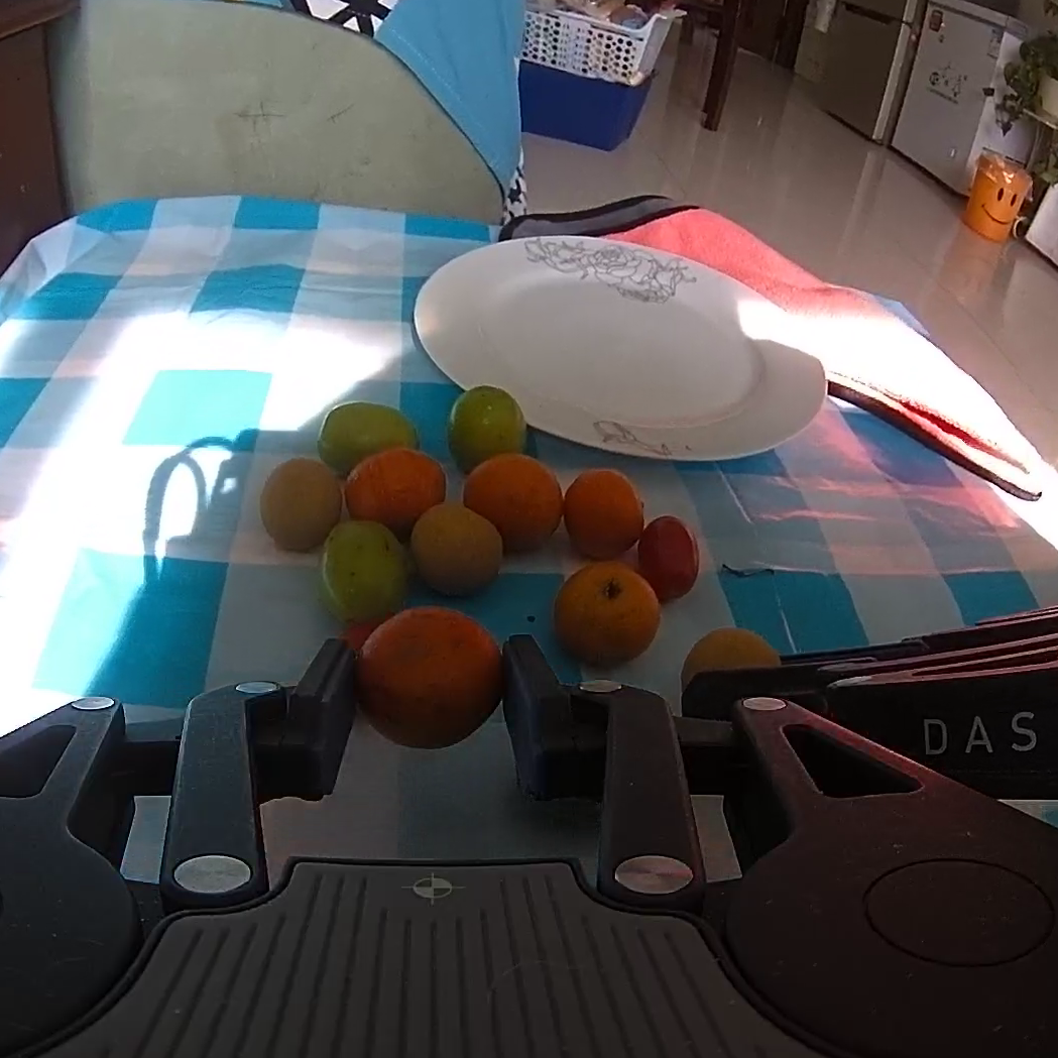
Width-wise, the brownish-green fruit at (453, 544) comes in at 3 centimetres.
The estimated depth of the blue-and-white checked cloth from the camera is 25 centimetres.
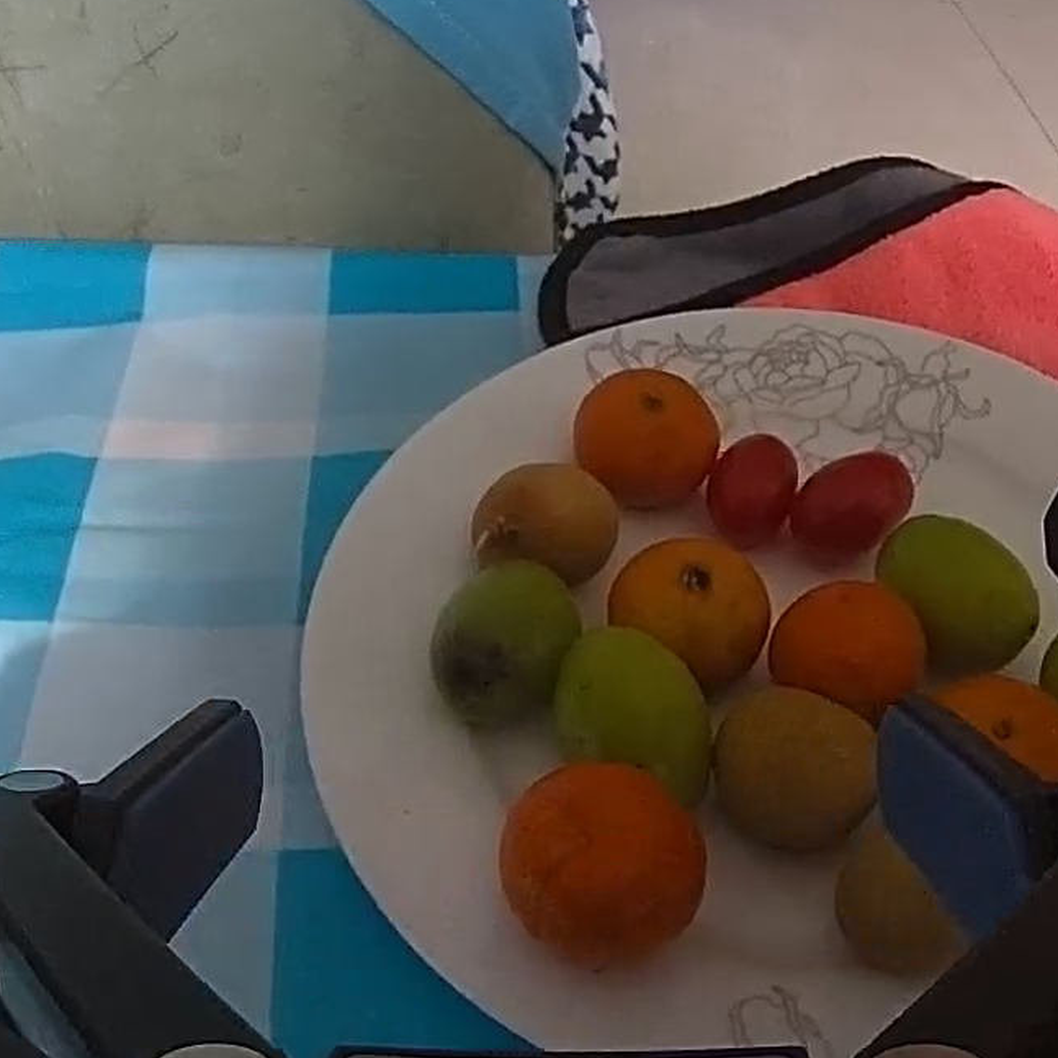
Width-wise, the tangerine at (602, 864) comes in at 3 centimetres.
The estimated depth of the fruit plate from the camera is 21 centimetres.
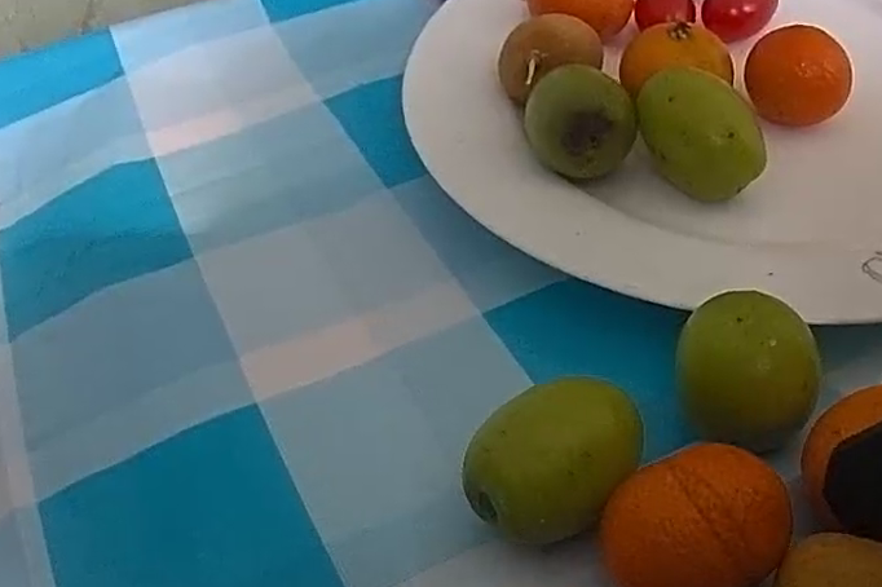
Width-wise, the green fruit at (702, 136) comes in at 4 centimetres.
The estimated depth of the orange at (797, 73) from the camera is 24 centimetres.
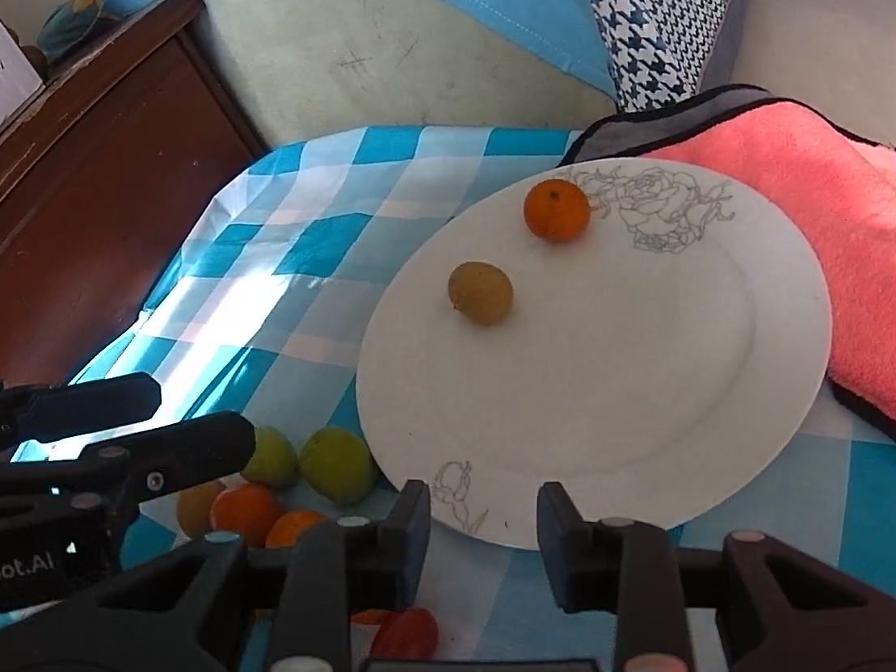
Width-wise, the orange at (555, 210) comes in at 3 centimetres.
The estimated depth of the dark wooden headboard from the camera is 34 centimetres.
